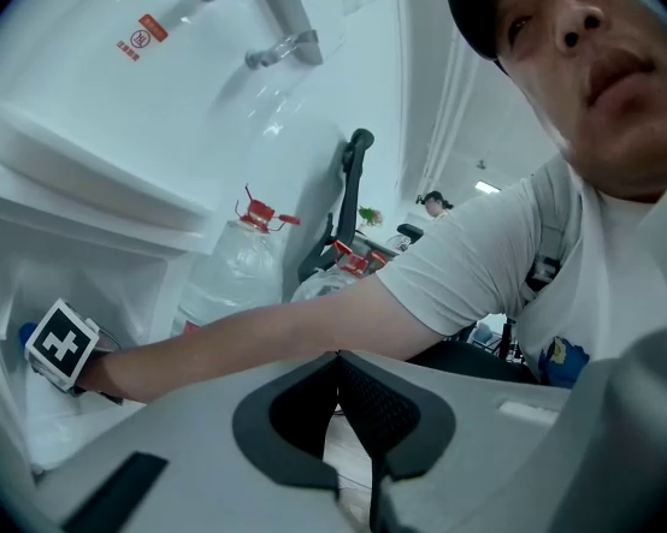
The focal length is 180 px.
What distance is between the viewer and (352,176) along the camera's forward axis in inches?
28.23

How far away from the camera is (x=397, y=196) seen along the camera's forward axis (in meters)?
3.252

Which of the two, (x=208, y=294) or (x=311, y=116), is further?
(x=311, y=116)

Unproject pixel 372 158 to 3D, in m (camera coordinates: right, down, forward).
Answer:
(0.325, -0.911, 1.359)

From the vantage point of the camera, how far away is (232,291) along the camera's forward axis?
31.4 cm

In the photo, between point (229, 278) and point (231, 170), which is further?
point (229, 278)

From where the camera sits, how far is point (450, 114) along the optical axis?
5.289 ft

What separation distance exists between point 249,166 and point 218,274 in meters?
0.194

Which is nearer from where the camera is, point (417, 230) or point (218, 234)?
point (218, 234)

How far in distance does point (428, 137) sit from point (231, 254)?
123.71 inches

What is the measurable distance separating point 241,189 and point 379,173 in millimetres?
1799

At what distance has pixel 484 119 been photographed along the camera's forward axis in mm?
1653

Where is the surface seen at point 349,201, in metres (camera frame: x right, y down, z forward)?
(0.066, -0.268, 0.717)

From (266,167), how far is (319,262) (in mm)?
405

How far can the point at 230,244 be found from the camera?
317 millimetres

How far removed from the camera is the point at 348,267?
1.707ft

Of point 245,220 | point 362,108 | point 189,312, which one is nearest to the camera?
point 189,312

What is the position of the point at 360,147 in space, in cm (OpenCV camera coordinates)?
(11.7, -52.5, 70.2)

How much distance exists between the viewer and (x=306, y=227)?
3.126 feet

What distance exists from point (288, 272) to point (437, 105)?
2.656 meters

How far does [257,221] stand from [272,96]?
0.250 metres

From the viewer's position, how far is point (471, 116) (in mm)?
1725

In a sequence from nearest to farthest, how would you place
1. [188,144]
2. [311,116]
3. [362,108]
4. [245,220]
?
1. [188,144]
2. [245,220]
3. [311,116]
4. [362,108]
